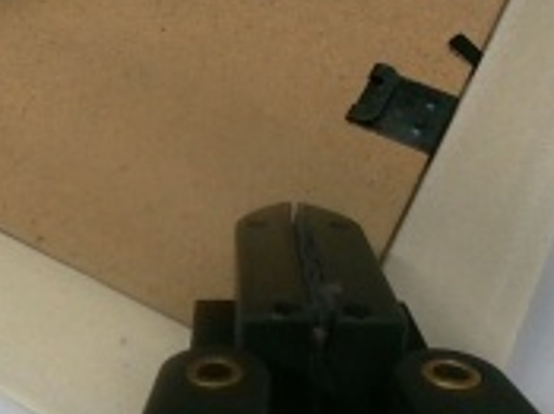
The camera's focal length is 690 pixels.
Input: What's the length of the vector from pixel (330, 90) to pixel (182, 175), in m? Reply in plain English.
Output: The actual distance between pixel (330, 90) and pixel (182, 175) is close to 0.035 metres.
Input: What's the depth of pixel (267, 156) in this frame, in m? Reply in plain English.
Output: From the lens, pixel (267, 156) is about 0.126 metres away.
Input: Tell me: pixel (182, 175) or pixel (14, 17), which is nearer the camera? Reply in plain English.
Output: Comparing pixel (182, 175) with pixel (14, 17), the nearer to the camera is pixel (182, 175).
